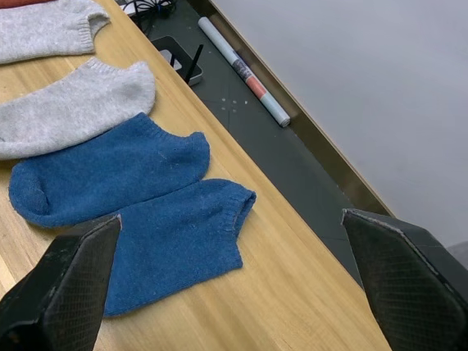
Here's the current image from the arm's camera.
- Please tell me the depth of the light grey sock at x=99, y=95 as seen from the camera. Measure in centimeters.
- around 33.2 cm
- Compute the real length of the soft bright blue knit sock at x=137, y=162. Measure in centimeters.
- around 18.0 cm
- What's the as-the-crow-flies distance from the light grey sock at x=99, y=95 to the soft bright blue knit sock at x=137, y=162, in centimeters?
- around 9.3 cm
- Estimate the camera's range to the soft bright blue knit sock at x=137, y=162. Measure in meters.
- around 0.300 m
